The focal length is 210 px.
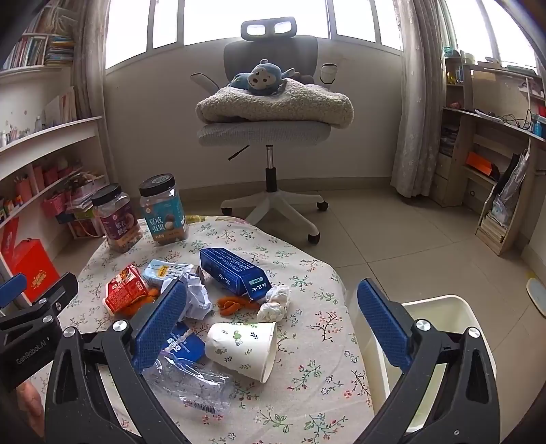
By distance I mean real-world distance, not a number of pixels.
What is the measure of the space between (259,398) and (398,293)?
0.631m

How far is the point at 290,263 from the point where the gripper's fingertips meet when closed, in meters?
0.295

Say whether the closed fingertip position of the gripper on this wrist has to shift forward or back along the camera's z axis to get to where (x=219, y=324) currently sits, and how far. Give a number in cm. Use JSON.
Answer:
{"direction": "forward", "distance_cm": 11.9}

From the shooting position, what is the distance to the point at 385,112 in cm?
117.8

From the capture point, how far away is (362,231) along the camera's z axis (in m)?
0.970

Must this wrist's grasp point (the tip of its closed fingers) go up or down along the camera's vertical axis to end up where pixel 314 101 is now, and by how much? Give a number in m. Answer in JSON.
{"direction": "up", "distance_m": 0.417}

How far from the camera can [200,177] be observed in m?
1.318

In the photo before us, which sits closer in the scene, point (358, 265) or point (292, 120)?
point (292, 120)

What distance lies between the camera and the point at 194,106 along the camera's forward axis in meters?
1.085

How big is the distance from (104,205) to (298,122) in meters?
0.618

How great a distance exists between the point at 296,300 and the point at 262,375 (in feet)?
0.511

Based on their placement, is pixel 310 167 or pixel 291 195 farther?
pixel 310 167

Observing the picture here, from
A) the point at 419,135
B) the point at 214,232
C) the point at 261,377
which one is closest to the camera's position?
the point at 261,377

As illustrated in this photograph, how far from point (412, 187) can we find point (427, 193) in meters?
0.182

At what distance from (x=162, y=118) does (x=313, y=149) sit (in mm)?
1003

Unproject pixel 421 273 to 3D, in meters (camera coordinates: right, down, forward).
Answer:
(0.606, 0.204, 0.686)

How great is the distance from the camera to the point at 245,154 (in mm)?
1281

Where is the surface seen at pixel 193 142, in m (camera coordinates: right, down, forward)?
(-0.504, -0.509, 1.200)

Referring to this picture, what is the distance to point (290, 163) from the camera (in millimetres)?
1336

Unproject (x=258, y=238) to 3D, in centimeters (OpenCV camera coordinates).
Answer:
(-3.8, 3.8, 53.4)

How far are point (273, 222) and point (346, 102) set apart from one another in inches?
26.48

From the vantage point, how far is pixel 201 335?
278 millimetres

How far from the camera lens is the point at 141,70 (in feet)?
2.914

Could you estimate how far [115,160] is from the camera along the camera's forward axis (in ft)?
3.707

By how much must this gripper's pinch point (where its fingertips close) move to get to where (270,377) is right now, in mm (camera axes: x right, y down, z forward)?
(-5, 164, 92)

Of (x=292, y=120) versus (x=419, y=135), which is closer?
(x=292, y=120)

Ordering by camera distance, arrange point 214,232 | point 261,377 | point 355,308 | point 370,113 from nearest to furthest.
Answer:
point 261,377
point 214,232
point 355,308
point 370,113
